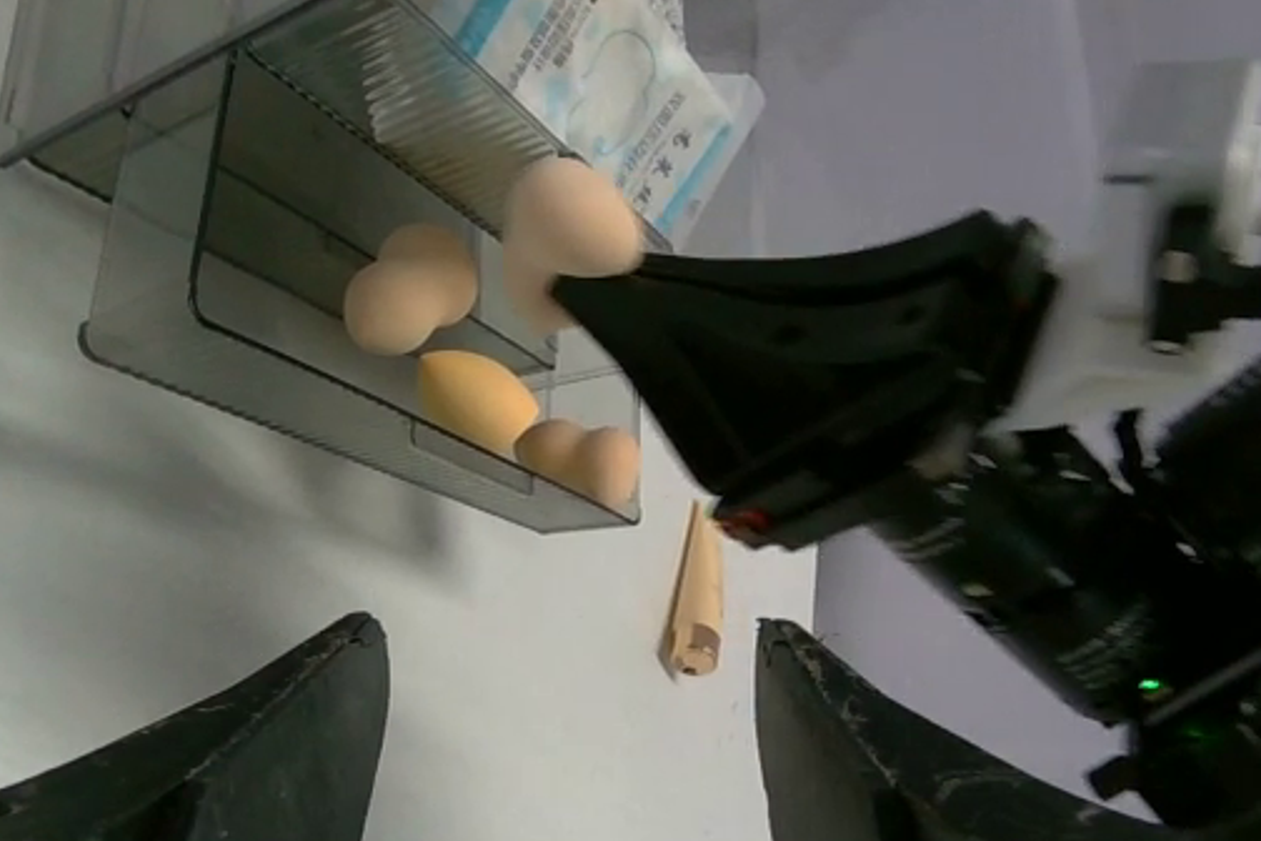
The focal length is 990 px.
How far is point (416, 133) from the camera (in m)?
0.299
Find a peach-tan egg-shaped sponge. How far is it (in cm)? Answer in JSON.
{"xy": [469, 394], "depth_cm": 37.0}
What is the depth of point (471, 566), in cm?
50.2
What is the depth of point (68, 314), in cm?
32.5
